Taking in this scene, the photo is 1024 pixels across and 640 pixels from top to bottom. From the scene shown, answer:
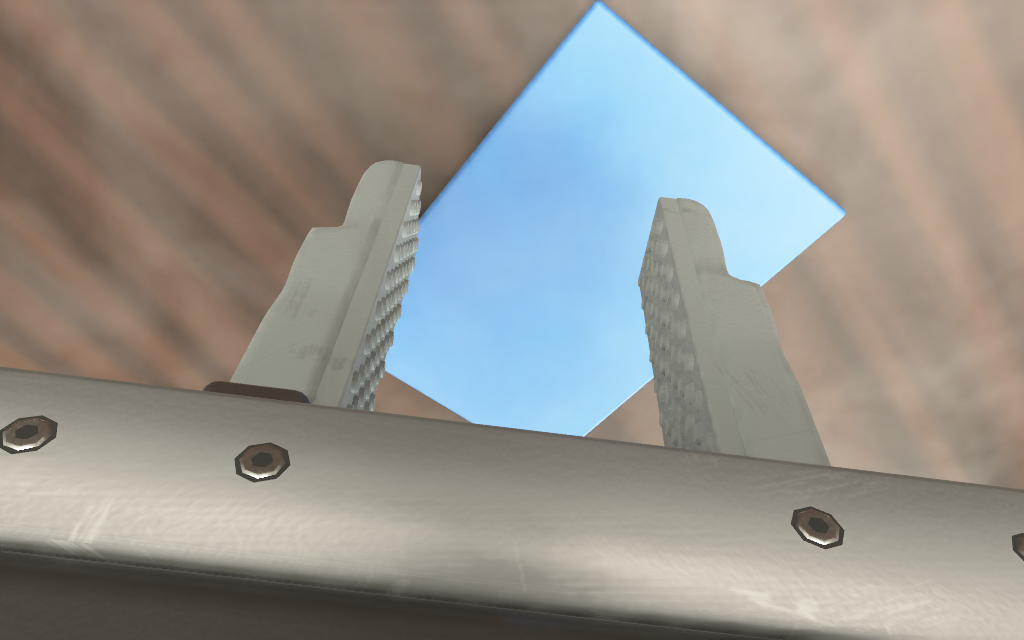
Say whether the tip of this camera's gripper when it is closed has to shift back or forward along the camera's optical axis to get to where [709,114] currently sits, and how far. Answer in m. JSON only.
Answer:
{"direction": "forward", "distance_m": 0.040}

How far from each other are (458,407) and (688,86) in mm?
126

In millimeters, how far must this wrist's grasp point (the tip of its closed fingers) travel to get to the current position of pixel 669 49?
68

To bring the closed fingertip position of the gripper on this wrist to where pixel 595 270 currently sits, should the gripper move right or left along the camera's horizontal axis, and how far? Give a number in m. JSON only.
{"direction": "right", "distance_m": 0.020}

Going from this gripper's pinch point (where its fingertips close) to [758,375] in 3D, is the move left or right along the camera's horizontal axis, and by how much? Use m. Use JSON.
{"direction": "right", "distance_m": 0.030}

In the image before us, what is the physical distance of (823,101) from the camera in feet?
0.66

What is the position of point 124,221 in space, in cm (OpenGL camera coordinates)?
(-11.4, 2.9, -23.6)

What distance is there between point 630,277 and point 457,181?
0.188ft

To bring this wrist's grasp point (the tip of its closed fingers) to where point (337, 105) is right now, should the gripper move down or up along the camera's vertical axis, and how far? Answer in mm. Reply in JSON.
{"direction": "up", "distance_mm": 37}

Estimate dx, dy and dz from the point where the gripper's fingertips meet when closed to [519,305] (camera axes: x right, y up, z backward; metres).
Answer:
(-0.002, -0.015, -0.078)

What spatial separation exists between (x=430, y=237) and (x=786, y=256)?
0.10 m

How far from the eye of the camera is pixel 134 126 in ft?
0.71

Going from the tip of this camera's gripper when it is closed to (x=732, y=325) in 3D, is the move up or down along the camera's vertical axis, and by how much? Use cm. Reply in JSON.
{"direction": "down", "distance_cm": 2.0}

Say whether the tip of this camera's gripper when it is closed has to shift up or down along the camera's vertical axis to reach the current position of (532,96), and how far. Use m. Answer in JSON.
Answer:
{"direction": "up", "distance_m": 0.037}

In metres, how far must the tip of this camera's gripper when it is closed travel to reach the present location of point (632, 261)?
0.07

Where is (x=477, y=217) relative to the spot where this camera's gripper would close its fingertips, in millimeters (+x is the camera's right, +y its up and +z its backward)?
(-14, 9, -62)

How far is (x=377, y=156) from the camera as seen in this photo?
219mm

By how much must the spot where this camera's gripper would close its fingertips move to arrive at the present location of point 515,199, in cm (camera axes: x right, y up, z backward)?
(-0.4, 1.4, -5.8)

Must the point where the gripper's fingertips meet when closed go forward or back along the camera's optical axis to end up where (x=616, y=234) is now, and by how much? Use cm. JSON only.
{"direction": "forward", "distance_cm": 6.2}

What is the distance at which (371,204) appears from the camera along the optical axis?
13.9 cm
